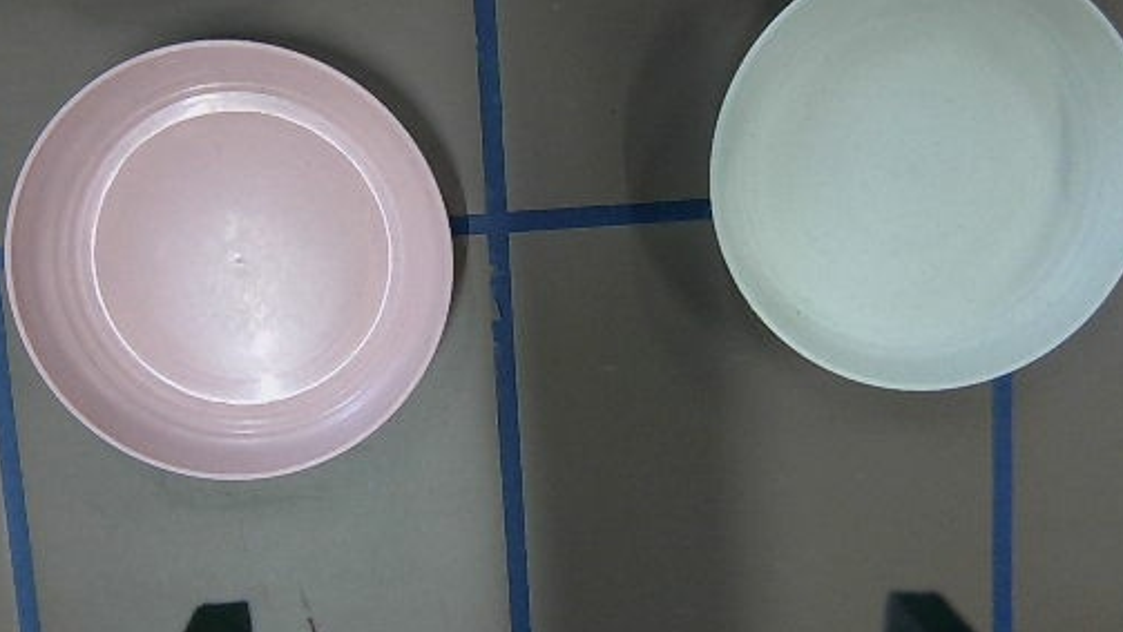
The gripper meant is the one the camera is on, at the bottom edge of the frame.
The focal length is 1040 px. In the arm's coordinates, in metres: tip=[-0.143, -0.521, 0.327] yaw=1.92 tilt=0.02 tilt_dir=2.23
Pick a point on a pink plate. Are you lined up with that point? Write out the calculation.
Pink plate: pixel (231, 235)
Going straight down, the gripper lands at: (498, 294)
Error right in the image ≈ -0.127 m
Error up in the image ≈ 0.031 m
Image right, in the arm's axes = (cos(yaw), sin(yaw)) = (cos(1.92), sin(1.92)) = (-0.342, 0.940)
Image up, in the arm's axes = (-sin(yaw), cos(yaw)) = (-0.940, -0.342)
Move = error right * image right + error up * image up = -0.127 * (-0.342, 0.940) + 0.031 * (-0.940, -0.342) = (0.014, -0.130) m
Target = tip + move = (-0.143, -0.521) + (0.014, -0.130) = (-0.129, -0.651) m
Length of the move = sqrt(0.014^2 + (-0.130)^2) = 0.131 m
Lined up (within 0.02 m)? 0.131 >= 0.02, so no
